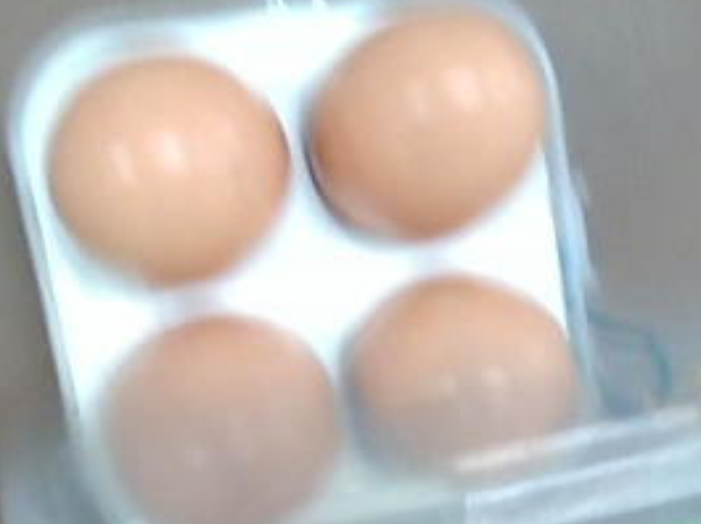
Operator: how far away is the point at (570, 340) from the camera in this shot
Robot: 0.209 m
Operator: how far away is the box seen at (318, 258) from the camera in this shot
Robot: 0.194 m
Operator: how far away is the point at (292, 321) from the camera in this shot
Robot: 0.195 m
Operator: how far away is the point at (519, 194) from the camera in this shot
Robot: 0.200 m
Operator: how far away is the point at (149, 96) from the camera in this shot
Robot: 0.178 m
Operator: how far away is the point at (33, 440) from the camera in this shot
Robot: 0.216 m
